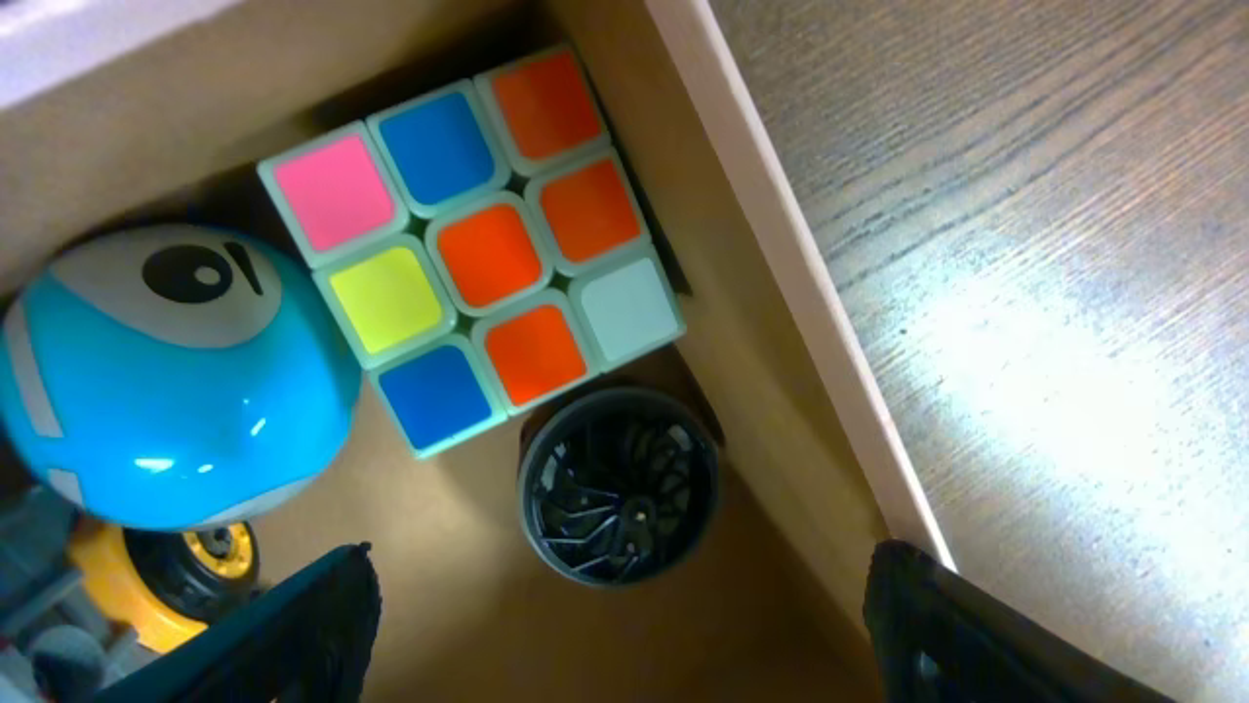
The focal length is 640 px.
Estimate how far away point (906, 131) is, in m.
0.187
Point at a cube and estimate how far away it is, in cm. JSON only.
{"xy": [326, 178], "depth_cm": 10.4}
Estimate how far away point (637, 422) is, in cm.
15.7
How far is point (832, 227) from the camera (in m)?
0.187
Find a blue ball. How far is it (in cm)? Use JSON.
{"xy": [180, 372], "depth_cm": 10.5}
